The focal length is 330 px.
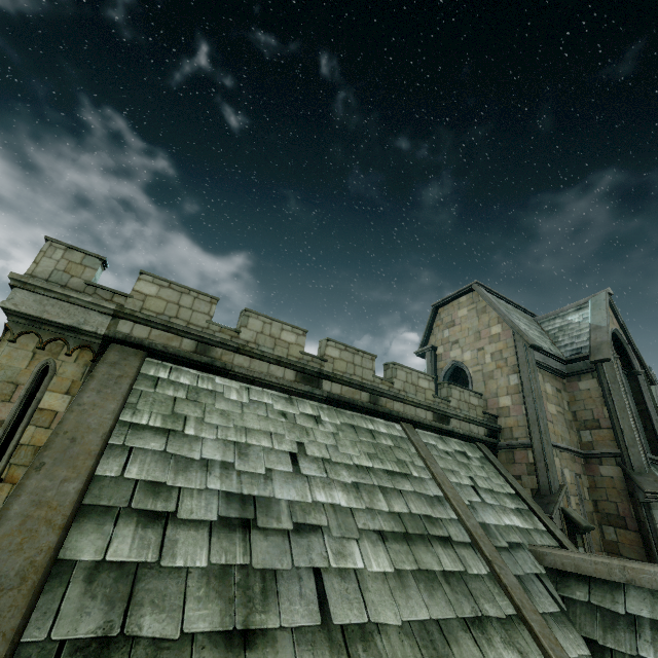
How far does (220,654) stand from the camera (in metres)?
4.20

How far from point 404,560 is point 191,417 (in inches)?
216

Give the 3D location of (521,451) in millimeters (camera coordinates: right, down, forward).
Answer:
(7901, 5036, 13484)

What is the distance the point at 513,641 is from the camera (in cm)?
642

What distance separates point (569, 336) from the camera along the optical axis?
16.6m

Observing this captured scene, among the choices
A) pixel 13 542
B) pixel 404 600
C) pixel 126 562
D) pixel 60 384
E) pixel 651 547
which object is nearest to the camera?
pixel 13 542

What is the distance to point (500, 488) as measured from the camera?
37.7ft

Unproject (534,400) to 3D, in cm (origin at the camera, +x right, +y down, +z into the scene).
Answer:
(839, 292, 1345)

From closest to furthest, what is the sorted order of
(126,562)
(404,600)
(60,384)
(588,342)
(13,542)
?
1. (13,542)
2. (126,562)
3. (404,600)
4. (60,384)
5. (588,342)

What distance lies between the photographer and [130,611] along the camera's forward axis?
4.14 metres

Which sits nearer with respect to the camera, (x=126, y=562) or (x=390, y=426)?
(x=126, y=562)

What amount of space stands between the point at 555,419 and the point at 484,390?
2996mm

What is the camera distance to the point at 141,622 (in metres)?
4.09

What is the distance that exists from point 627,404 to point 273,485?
585 inches

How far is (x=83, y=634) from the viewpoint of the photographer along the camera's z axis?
377 centimetres

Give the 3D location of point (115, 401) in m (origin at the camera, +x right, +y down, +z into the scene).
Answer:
(-4.34, 1.47, 6.69)

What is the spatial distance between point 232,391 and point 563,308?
18.5m

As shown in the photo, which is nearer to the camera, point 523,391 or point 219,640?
point 219,640

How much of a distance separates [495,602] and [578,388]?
11627mm

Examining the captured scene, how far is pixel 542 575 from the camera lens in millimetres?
8539

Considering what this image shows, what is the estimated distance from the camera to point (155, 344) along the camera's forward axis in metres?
8.57

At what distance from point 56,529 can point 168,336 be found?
202 inches

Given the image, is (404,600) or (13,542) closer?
(13,542)
